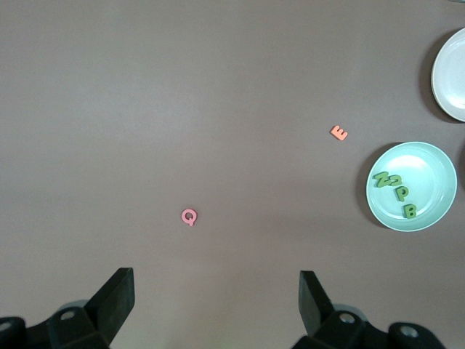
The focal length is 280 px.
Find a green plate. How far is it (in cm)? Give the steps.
Location: (425, 185)
Endpoints: (378, 219), (444, 153)
Size in pixels = sqrt((444 - 378)**2 + (219 - 153)**2) = 93 px
Actual size ~ 19.6 cm
Distance from the camera = focal length * actual size / size in pixels = 280 * 19.6 / 93 = 59.0 cm
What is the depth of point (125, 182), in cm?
62.6
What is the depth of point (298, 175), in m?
0.626
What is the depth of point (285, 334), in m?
0.676
